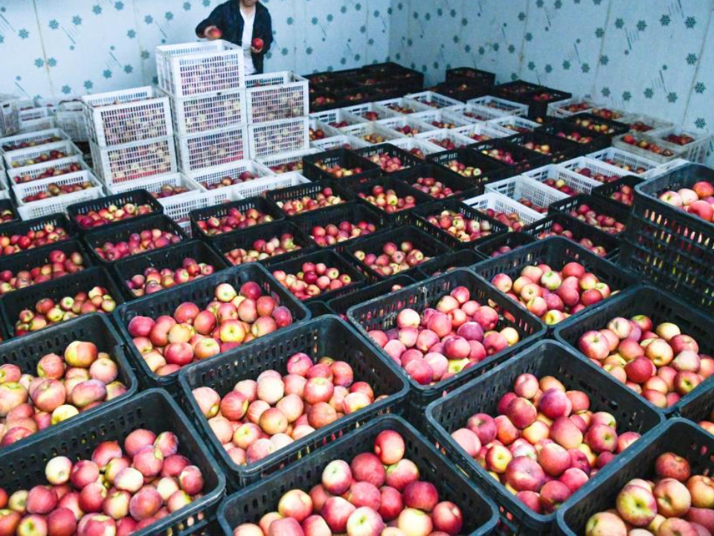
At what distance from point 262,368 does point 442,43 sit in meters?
5.74

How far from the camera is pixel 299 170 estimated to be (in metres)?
4.37

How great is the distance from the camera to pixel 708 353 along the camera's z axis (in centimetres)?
226

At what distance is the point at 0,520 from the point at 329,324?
1117 mm

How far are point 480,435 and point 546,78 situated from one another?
16.2ft

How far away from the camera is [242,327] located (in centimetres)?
228

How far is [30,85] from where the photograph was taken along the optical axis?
5.52 m

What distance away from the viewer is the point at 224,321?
7.47 ft

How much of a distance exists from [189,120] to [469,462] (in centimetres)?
320

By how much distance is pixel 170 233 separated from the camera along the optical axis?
3349mm

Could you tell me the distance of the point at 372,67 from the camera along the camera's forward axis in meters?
6.81

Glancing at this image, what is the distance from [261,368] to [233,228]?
5.11 ft

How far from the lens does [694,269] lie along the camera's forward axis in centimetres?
226

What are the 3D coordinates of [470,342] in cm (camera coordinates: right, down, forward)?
(42, 27, 218)

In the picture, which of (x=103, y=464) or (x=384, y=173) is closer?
(x=103, y=464)

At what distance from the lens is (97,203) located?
3.56m

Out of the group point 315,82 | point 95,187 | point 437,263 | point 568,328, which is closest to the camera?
point 568,328

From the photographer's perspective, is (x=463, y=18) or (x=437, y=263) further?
(x=463, y=18)

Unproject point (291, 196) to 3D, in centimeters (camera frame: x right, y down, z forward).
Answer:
(-41, -46, 376)

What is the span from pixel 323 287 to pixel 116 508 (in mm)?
1473

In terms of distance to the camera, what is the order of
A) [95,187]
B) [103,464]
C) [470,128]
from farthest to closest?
[470,128], [95,187], [103,464]

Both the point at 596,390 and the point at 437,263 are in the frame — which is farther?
the point at 437,263

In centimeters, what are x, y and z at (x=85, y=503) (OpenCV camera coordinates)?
(-73, 63, 159)
